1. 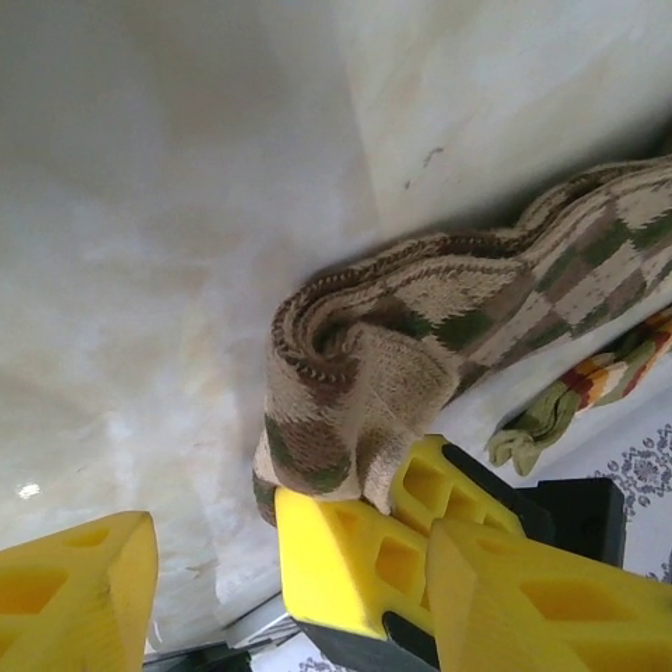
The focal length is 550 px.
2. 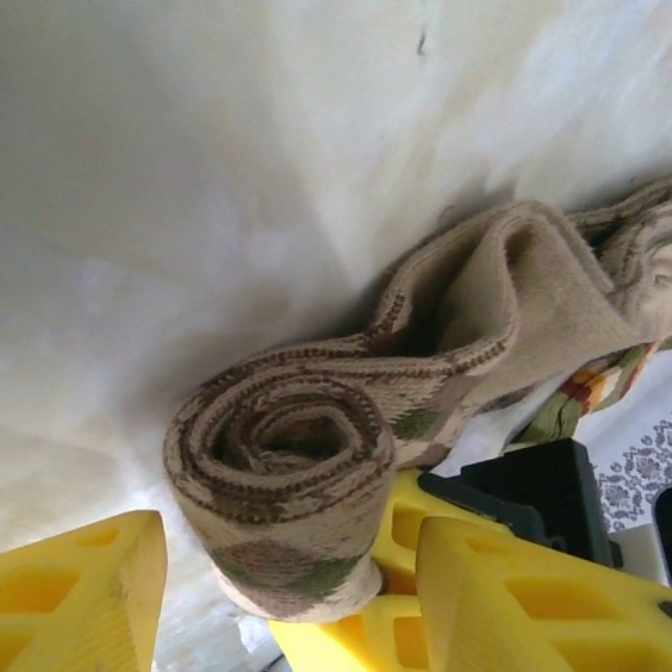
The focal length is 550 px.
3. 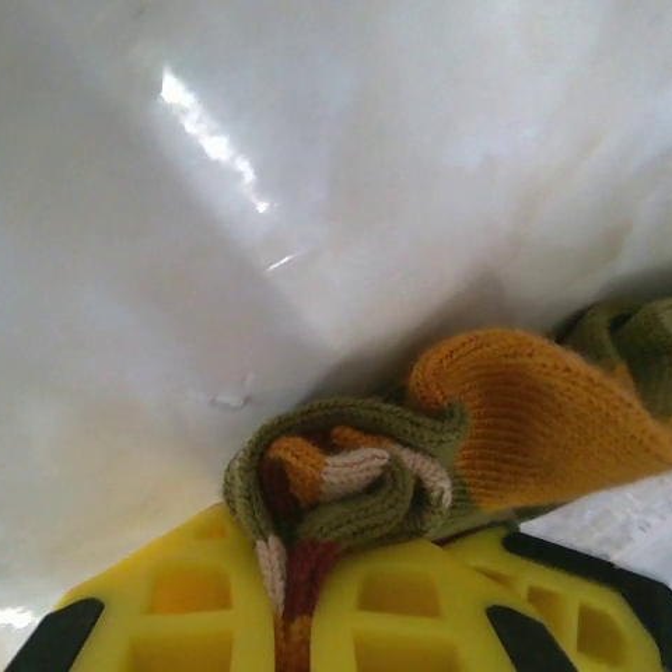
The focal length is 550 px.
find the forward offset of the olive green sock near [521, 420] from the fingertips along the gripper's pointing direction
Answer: 0.7 cm.
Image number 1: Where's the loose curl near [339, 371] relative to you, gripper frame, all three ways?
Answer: Right by 0.7 cm, then up by 2.9 cm, then forward by 0.8 cm.
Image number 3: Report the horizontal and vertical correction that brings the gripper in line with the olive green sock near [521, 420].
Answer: Right by 3.8 cm, then up by 2.0 cm.
